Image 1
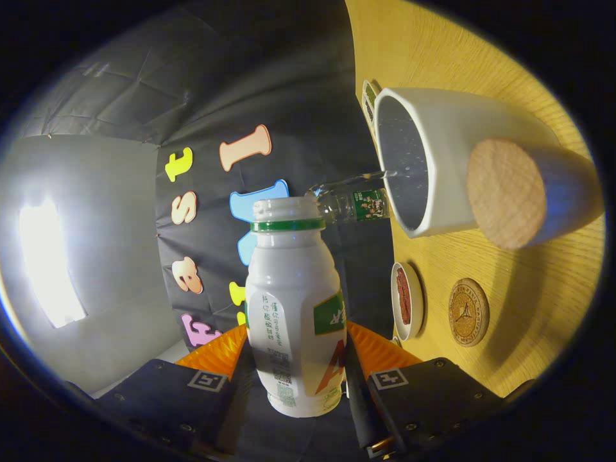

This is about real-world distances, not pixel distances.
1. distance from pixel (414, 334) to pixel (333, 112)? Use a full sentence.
distance from pixel (414, 334) to pixel (333, 112) is roughly 91.5 cm
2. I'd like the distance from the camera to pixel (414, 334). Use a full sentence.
Pixel (414, 334) sits 29.1 cm from the camera.
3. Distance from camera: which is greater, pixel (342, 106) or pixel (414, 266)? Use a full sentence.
Between pixel (342, 106) and pixel (414, 266), the one lying at greater depth is pixel (342, 106).
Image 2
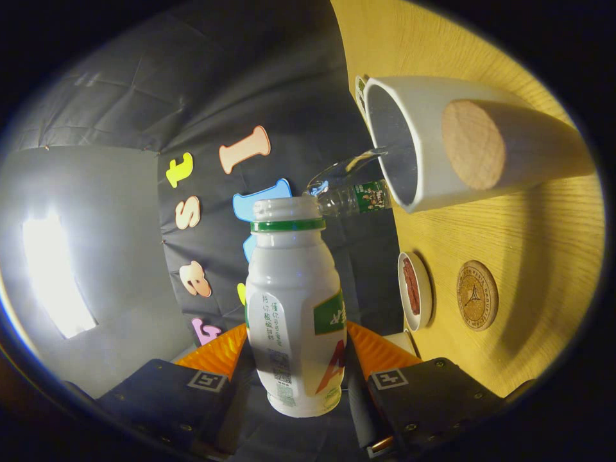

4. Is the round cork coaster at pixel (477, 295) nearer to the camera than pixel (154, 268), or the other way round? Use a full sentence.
Comparing pixel (154, 268) and the round cork coaster at pixel (477, 295), the smaller distance from the camera belongs to the round cork coaster at pixel (477, 295).
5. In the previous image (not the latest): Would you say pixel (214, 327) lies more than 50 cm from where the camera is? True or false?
true
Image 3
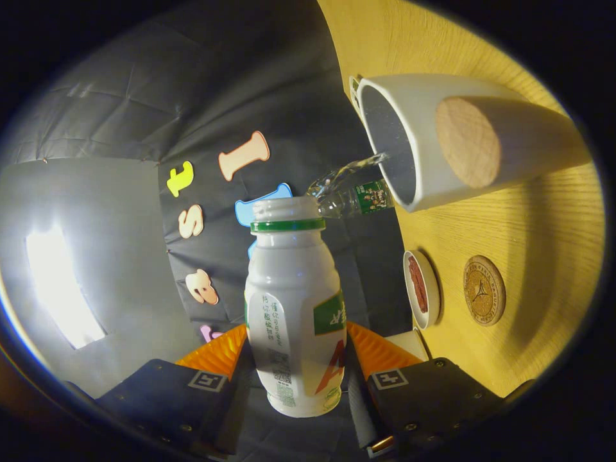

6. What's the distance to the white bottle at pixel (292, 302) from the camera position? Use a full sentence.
Seen from the camera, the white bottle at pixel (292, 302) lies at a depth of 8.7 cm.
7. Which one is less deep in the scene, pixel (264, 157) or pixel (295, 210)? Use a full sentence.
Of the two, pixel (264, 157) and pixel (295, 210), the one nearest the camera is pixel (295, 210).
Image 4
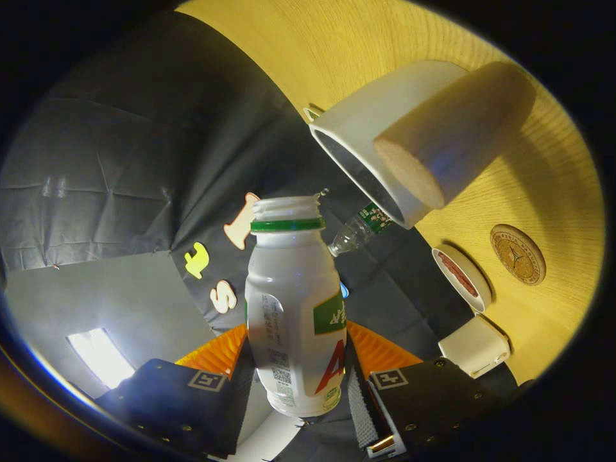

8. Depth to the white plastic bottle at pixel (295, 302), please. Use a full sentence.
The distance from the camera to the white plastic bottle at pixel (295, 302) is 8.8 cm.
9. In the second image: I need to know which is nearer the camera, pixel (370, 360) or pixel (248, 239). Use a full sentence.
In the depth comparison of pixel (370, 360) and pixel (248, 239), the closer one is pixel (370, 360).
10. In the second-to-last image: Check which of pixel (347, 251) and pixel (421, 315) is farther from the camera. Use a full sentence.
Comparing pixel (347, 251) with pixel (421, 315), the object at greater depth is pixel (347, 251).
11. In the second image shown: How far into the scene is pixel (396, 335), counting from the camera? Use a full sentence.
The depth of pixel (396, 335) is 46.2 cm.
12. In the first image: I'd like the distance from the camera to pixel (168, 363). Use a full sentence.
From where the picture was taken, pixel (168, 363) is about 5.7 cm away.
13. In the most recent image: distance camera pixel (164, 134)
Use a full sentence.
Relative to the camera, pixel (164, 134) sits at a depth of 59.2 cm.
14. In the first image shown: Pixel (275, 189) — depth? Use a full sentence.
Relative to the camera, pixel (275, 189) sits at a depth of 85.6 cm.
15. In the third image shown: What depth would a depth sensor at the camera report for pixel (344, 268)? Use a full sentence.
Pixel (344, 268) has a depth from the camera of 75.3 cm.
